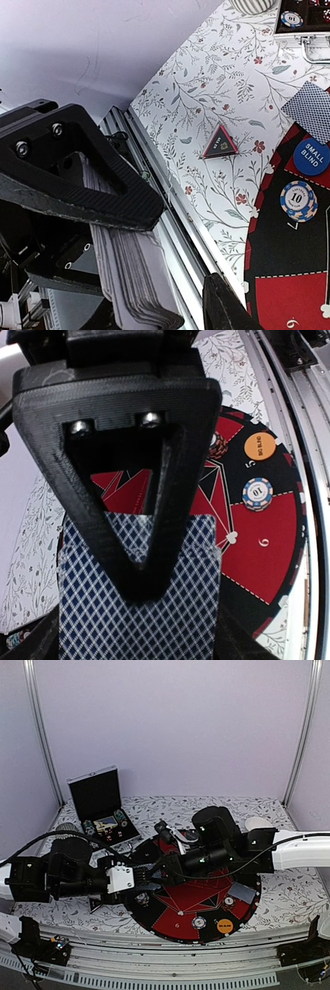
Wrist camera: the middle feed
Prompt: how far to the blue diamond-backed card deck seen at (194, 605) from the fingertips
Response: About 3.1 cm

